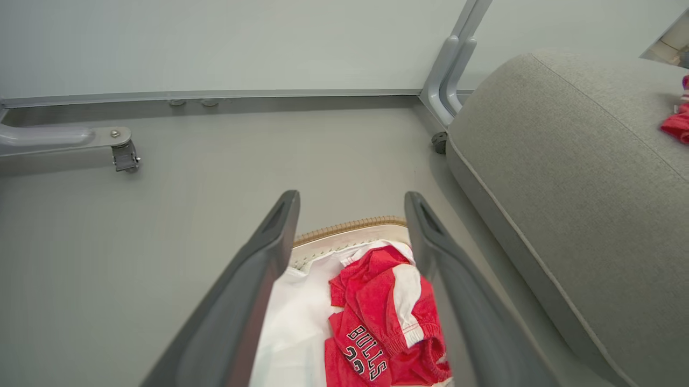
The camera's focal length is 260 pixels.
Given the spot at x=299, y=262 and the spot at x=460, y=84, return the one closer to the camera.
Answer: The spot at x=299, y=262.
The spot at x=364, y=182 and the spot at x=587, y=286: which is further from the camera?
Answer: The spot at x=364, y=182.
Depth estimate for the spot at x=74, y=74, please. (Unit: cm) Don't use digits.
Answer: Forty-four centimetres.
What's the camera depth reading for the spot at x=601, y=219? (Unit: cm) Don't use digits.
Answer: Thirty-four centimetres.
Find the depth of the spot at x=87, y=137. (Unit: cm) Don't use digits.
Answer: Forty-three centimetres.
